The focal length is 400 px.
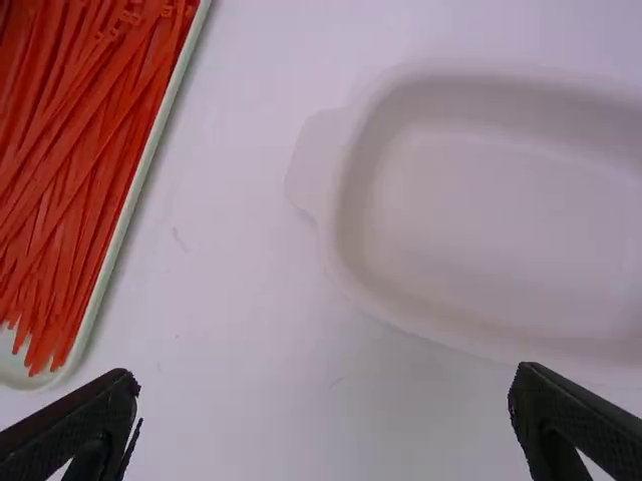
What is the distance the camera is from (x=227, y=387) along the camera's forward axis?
0.24 meters

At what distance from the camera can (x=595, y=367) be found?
0.601ft

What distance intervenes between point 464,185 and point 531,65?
3.54 inches

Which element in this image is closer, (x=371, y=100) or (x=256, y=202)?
(x=371, y=100)

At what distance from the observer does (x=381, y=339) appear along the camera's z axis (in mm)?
228

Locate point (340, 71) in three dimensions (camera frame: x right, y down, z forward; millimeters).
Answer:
(12, -116, 263)

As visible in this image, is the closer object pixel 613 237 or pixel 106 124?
pixel 613 237

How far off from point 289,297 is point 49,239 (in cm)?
16.8

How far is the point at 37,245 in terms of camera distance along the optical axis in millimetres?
261

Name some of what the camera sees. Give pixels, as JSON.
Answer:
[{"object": "tie tails", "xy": [70, 150]}]

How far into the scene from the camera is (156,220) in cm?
26.3

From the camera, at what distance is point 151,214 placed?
0.26 m

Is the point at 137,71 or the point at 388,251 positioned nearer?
the point at 388,251

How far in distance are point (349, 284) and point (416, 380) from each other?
2.95 inches

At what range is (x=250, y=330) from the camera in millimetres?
241

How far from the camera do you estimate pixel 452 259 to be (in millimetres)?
229

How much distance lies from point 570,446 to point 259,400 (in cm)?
18.4

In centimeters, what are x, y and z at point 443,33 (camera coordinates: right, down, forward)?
(8.0, -13.9, 25.7)
